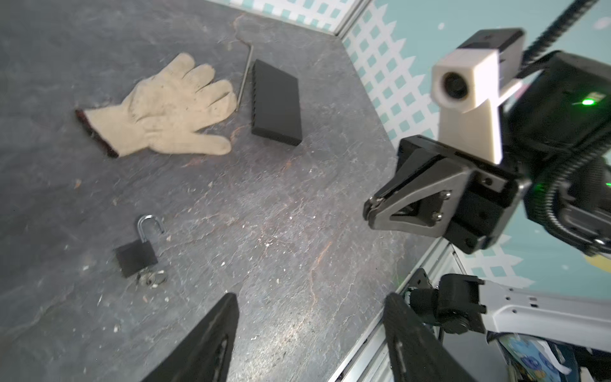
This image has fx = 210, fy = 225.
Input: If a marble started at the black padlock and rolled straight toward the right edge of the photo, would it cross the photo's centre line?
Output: Yes
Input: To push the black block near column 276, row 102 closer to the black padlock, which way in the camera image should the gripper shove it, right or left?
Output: Left
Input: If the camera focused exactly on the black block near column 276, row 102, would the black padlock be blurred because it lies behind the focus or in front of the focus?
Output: In front of the focus
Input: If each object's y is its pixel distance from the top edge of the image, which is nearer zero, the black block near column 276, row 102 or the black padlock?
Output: The black block
